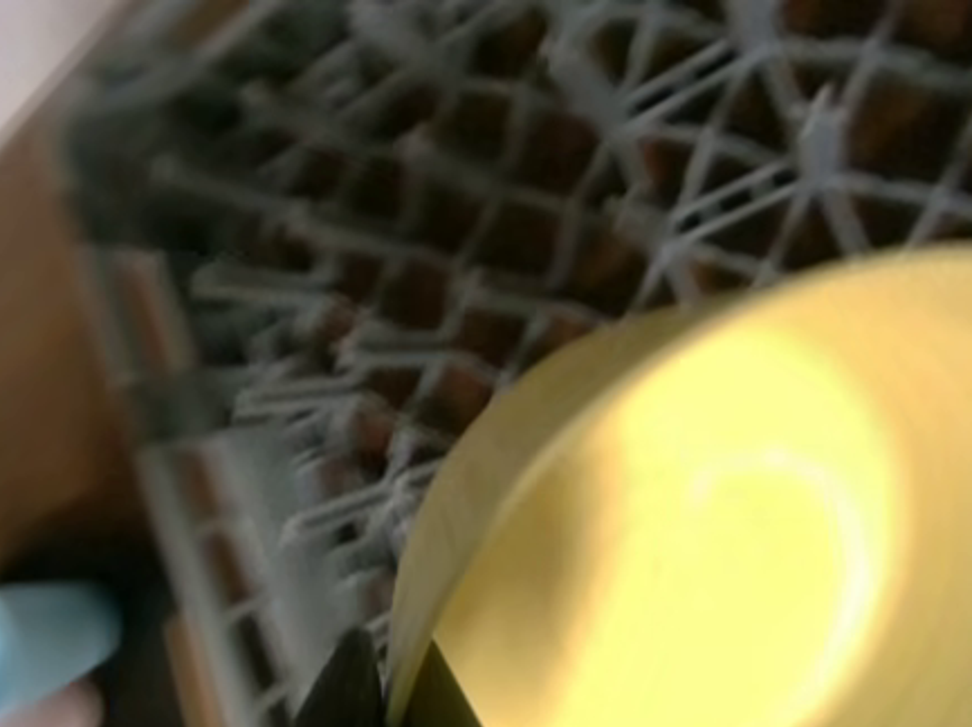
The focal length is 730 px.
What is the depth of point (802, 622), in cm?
14.1
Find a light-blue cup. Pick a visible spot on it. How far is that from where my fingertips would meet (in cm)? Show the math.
Where the fingertips would meet: pixel (385, 669), depth ≈ 9.5 cm
Light-blue cup: pixel (16, 638), depth ≈ 42.0 cm
Ahead = object depth - fingertip depth = 42.0 - 9.5 = 32.5 cm
Right of the fingertips ≈ -21.4 cm
Down from the fingertips ≈ 10.2 cm
Distance = sqrt(ahead^2 + right^2 + down^2) = sqrt(32.5^2 + (-21.4)^2 + 10.2^2) = 40.2 cm
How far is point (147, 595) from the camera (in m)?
0.462
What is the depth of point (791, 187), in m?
0.258
